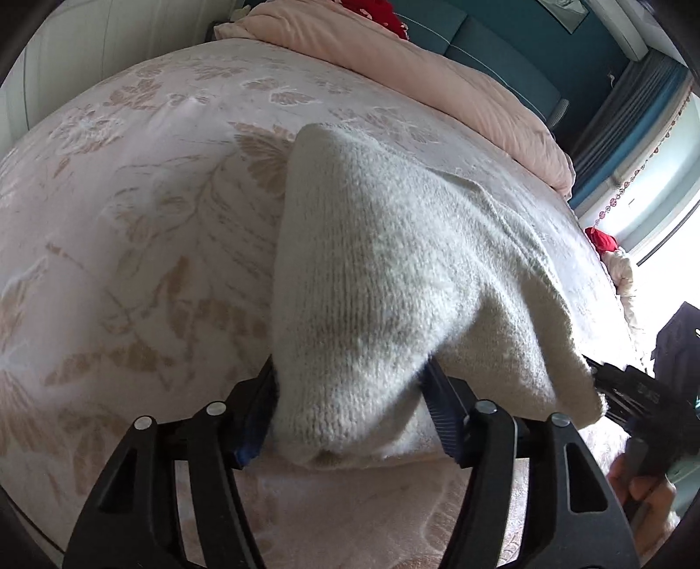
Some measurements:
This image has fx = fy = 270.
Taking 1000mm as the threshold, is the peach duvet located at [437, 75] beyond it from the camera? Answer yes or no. no
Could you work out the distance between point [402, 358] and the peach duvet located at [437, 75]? 937mm
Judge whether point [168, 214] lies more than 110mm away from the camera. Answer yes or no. yes
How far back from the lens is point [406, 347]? 104mm
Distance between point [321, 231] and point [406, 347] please 63mm
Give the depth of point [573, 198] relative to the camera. 1387mm
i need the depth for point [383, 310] 103mm
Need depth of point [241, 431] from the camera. 66mm
